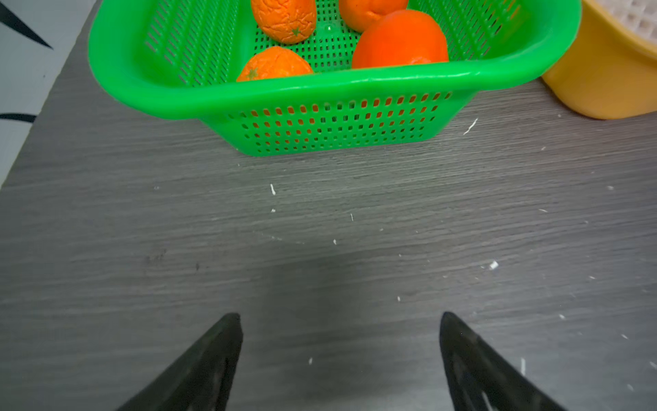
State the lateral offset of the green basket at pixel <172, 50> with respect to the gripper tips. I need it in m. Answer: Relative to the jaws, the side-to-side position of the green basket at pixel <172, 50> is 0.114 meters to the left.
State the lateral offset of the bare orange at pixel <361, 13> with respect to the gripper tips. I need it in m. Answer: Relative to the jaws, the side-to-side position of the bare orange at pixel <361, 13> is 0.026 meters to the right.
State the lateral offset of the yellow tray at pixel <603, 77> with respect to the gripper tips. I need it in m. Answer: Relative to the jaws, the side-to-side position of the yellow tray at pixel <603, 77> is 0.205 meters to the right.
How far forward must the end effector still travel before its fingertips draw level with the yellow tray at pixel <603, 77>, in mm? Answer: Looking down the gripper's axis, the fingertips are behind the yellow tray at pixel <603, 77> by 131 millimeters.
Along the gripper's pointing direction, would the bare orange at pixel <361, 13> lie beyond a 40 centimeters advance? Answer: No.
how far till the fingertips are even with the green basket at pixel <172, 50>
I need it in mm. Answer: Only counting the approach direction, the green basket at pixel <172, 50> is forward of the fingertip plane by 125 millimeters.
